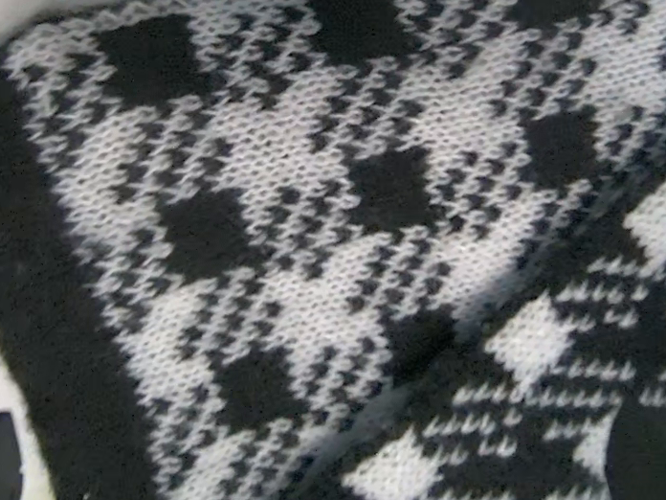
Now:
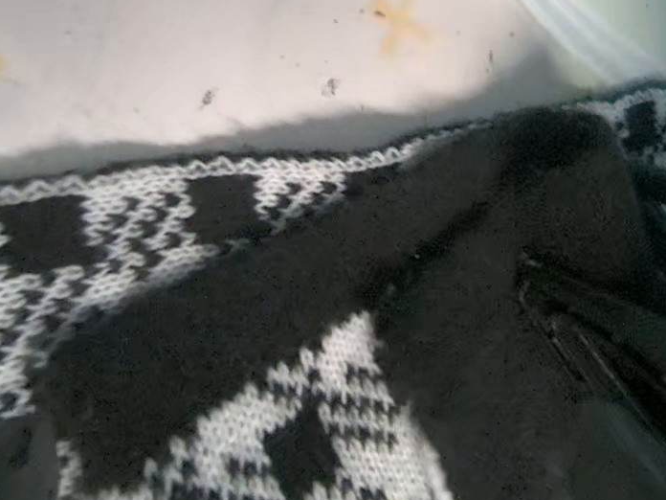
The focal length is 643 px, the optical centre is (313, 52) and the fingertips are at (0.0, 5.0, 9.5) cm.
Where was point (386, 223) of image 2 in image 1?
[573, 26]
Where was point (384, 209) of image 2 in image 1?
[570, 8]
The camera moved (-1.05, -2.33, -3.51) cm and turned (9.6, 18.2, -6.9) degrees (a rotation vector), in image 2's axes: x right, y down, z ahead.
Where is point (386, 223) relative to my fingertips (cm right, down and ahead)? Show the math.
In image 1: (573, 26)
Lens distortion: small, but non-square pixels can throw off triangulation
Depth by eye: about 18.8 cm
Right of the camera: about 2.1 cm
Down from the camera: about 4.6 cm
From the fingertips = (right, down, depth) - fingertips = (2.1, 4.6, 18.8) - (0.0, 5.0, 9.5) = (2.1, -0.4, 9.3) cm
Between the fingers? no
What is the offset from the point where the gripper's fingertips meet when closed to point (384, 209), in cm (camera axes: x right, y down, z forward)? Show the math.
In image 1: (570, 8)
Lens distortion: small, but non-square pixels can throw off triangulation
Depth by eye: about 18.8 cm
Right of the camera: about 2.1 cm
Down from the camera: about 4.3 cm
From the fingertips = (right, down, depth) - fingertips = (2.1, 4.3, 18.8) - (0.0, 5.0, 9.5) = (2.1, -0.7, 9.3) cm
Between the fingers? no
